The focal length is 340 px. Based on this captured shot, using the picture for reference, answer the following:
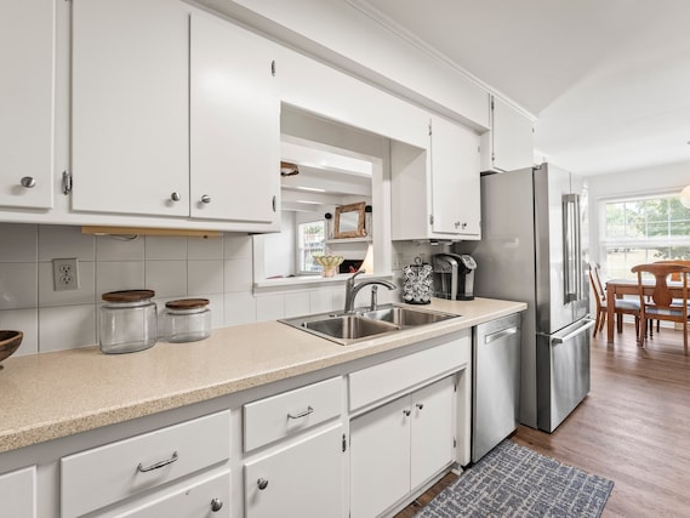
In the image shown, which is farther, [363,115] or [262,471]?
[363,115]

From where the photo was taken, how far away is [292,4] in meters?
1.45

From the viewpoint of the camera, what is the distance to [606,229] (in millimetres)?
5692

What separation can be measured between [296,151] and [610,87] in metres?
2.47

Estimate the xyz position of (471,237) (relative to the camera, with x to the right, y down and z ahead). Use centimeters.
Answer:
(90, -15, 242)

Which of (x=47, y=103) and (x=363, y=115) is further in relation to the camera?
(x=363, y=115)

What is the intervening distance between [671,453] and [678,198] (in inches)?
188

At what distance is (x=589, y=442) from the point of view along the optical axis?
6.85ft

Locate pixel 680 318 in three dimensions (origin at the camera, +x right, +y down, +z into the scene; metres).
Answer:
(3.67, 0.65, 3.66)

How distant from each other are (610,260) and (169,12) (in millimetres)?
6787

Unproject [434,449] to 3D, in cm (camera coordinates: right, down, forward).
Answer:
(44, 93, 166)

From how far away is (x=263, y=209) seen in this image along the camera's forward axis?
1413mm

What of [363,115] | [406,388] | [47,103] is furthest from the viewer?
[363,115]

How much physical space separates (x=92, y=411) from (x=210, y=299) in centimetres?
81

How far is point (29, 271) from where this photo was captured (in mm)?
1212

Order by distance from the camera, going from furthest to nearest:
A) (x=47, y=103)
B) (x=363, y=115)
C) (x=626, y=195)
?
(x=626, y=195), (x=363, y=115), (x=47, y=103)

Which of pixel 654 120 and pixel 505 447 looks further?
pixel 654 120

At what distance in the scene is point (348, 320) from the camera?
6.23ft

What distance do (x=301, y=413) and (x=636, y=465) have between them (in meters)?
1.99

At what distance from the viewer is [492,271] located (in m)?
2.44

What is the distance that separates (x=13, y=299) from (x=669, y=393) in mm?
4145

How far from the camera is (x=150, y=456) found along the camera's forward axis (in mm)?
854

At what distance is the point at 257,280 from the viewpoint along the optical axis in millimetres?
1702
